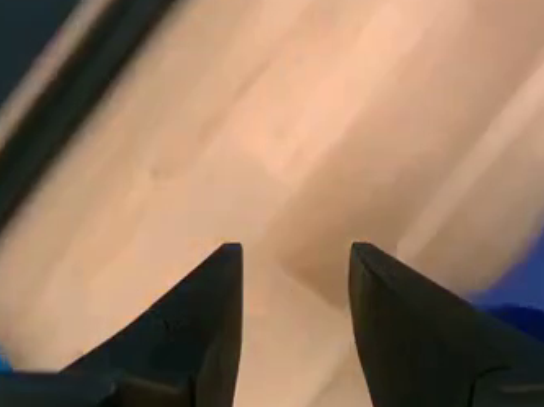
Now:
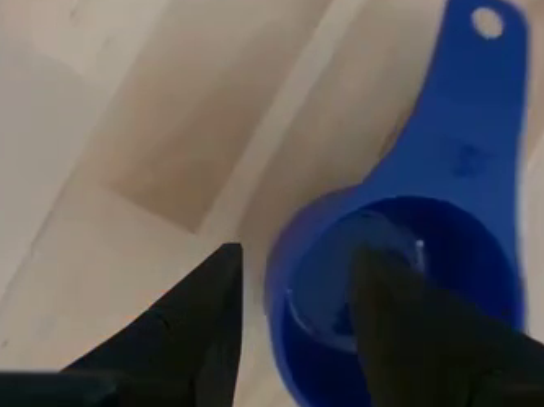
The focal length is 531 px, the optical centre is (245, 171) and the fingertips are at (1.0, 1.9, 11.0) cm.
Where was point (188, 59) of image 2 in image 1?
[354, 173]
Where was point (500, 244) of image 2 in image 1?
out of view
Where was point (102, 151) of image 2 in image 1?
[278, 234]
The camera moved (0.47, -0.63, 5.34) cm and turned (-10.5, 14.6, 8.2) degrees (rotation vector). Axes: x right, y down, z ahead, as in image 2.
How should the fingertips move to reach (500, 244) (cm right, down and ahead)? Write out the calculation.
Match in image 1: out of view, so can't triangulate
Depth by eye ≈ 15.4 cm
Right of the camera = (x - centre x) * depth / focal length = (500 - 245) * 15.4 / 531 = 7.4 cm
Down from the camera = (y - centre y) * depth / focal length = (244 - 171) * 15.4 / 531 = 2.1 cm
Offset = (right, down, depth) - fingertips = (7.4, 2.1, 15.4) - (1.0, 1.9, 11.0) = (6.4, 0.2, 4.4) cm
Would closing now pinch that exact spot? no
